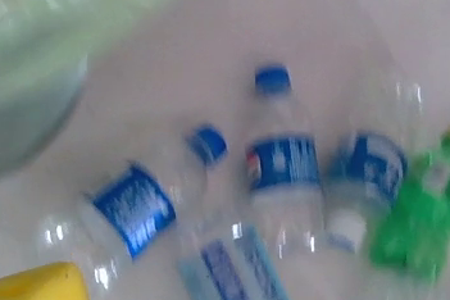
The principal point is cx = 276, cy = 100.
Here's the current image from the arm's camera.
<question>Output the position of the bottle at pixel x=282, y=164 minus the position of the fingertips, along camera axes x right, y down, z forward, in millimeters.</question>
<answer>(3, 14, 291)</answer>
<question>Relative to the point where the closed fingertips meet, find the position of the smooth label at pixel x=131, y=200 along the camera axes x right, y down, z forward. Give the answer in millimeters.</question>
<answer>(-97, 31, 238)</answer>
